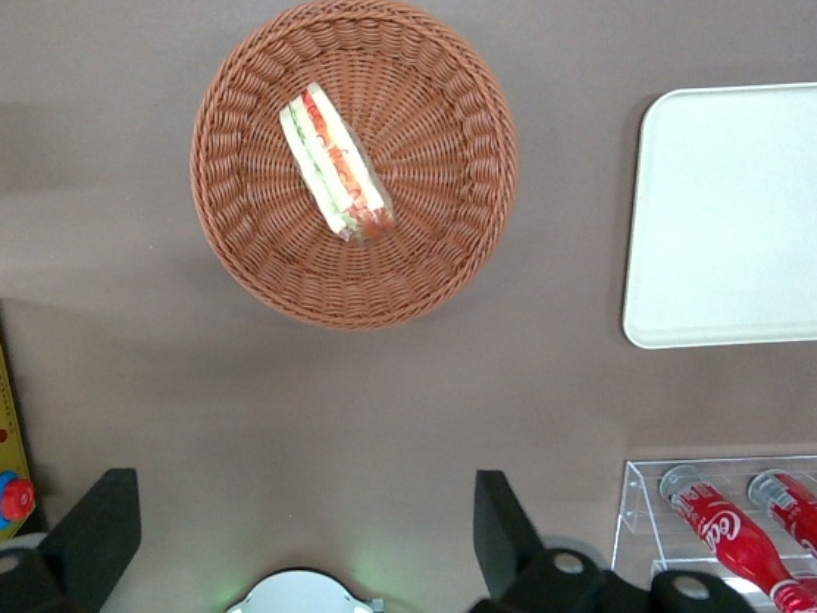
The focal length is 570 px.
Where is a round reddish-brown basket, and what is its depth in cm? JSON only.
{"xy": [249, 268], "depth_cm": 54.4}
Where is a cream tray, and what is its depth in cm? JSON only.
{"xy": [732, 215], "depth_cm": 58.0}
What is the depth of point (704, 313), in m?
0.612
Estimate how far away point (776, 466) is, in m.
0.671
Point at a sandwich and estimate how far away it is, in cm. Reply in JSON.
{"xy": [334, 163], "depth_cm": 46.7}
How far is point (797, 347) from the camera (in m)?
0.626
